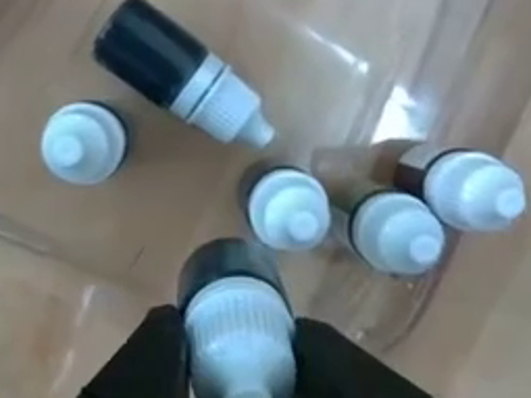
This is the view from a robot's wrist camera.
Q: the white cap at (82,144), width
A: Somewhere near 19 millimeters.
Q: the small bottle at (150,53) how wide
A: It's about 17 millimeters across.
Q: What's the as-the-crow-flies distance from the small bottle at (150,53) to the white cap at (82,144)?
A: I get 33 millimeters.
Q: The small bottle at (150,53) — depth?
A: Somewhere near 160 millimeters.
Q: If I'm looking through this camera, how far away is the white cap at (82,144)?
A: About 141 millimeters from the camera.
